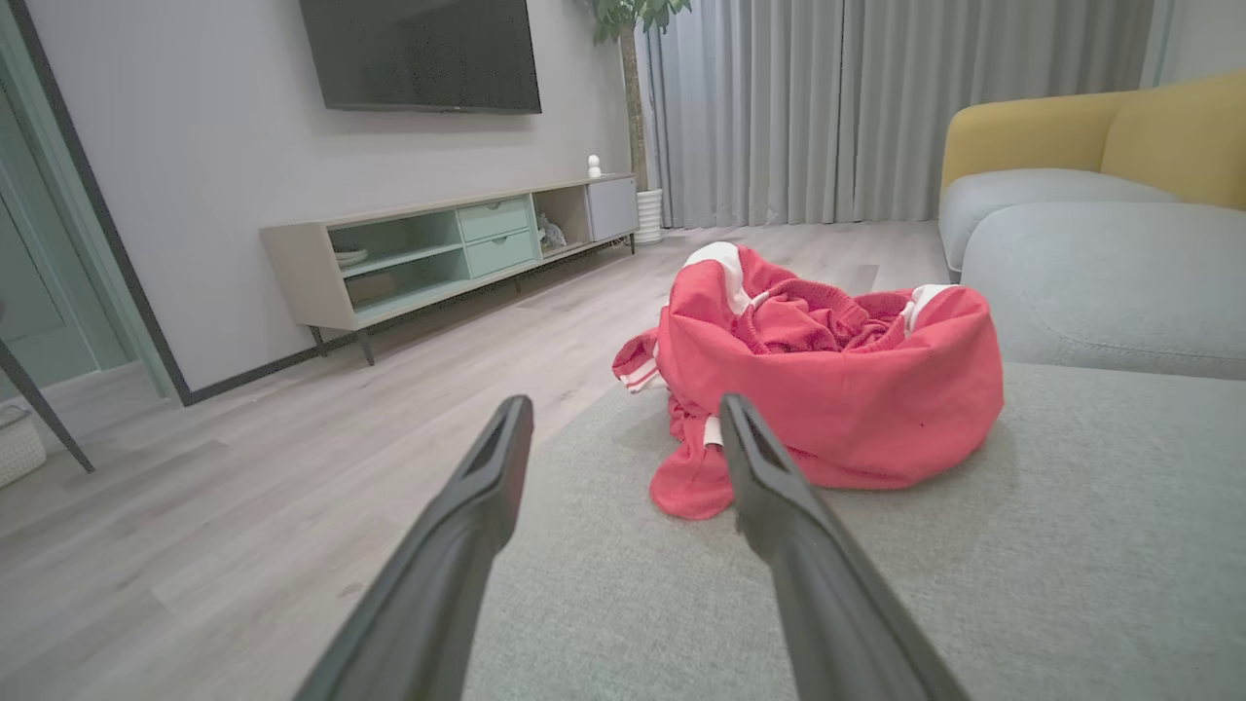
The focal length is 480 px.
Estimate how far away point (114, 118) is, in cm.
125.6
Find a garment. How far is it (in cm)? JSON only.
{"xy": [837, 389], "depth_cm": 23.3}
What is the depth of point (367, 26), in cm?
174.2
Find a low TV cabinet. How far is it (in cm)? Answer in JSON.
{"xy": [458, 243], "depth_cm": 195.2}
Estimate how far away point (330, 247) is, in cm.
149.9
